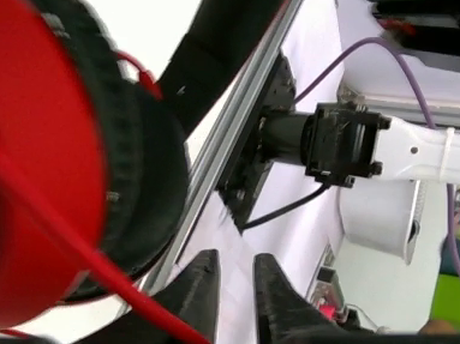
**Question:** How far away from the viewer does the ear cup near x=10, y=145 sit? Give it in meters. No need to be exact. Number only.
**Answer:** 0.08

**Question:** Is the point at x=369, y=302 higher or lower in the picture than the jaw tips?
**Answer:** lower

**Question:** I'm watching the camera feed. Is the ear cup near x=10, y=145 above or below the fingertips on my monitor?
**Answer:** above

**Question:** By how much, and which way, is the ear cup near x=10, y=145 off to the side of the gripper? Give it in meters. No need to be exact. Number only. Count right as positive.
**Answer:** -0.03

